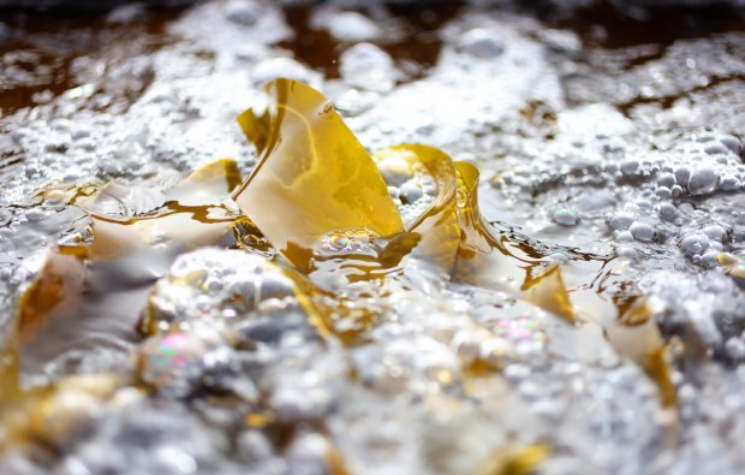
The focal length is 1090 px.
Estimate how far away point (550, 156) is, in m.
0.513
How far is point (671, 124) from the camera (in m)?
0.535
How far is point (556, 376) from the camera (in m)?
0.376
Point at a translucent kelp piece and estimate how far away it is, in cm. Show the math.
Location: (310, 173)
Endpoints: (267, 84), (339, 229)
Apparent size = sqrt((339 - 267)^2 + (229 - 84)^2) = 162 px
Physical size: about 6.5 cm
Distance from the camera = focal length * physical size / apparent size = 1090 * 6.5 / 162 = 43.7 cm
